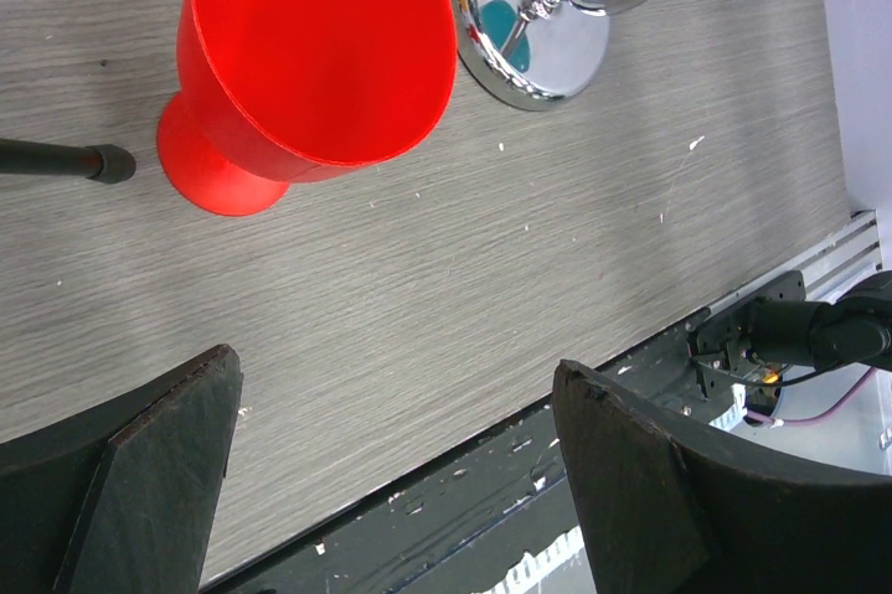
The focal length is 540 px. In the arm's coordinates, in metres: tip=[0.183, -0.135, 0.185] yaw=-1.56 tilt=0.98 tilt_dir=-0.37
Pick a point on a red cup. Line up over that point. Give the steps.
Red cup: at (305, 75)
Going straight down, the gripper lands at: (250, 333)
Offset right in the picture ≈ 0.001 m
Offset up in the picture ≈ 0.112 m
Picture right, in the arm's axes = (cos(yaw), sin(yaw)) = (cos(-1.56), sin(-1.56)) = (0.011, -1.000)
Picture up, in the arm's axes = (-sin(yaw), cos(yaw)) = (1.000, 0.011)
Move = offset right × picture right + offset up × picture up = 0.001 × (0.011, -1.000) + 0.112 × (1.000, 0.011) = (0.112, 0.000) m
Goal = tip + move = (0.183, -0.135) + (0.112, 0.000) = (0.295, -0.135) m
Distance to move = √(0.112² + 0.000²) = 0.112 m
Lined up to begin with (within 0.02 m)? 0.112 ≥ 0.02, so no
